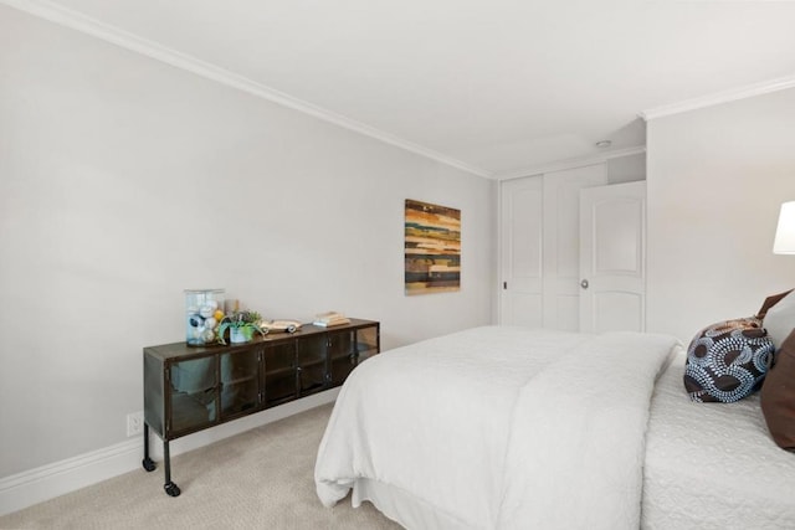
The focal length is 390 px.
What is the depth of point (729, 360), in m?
1.312
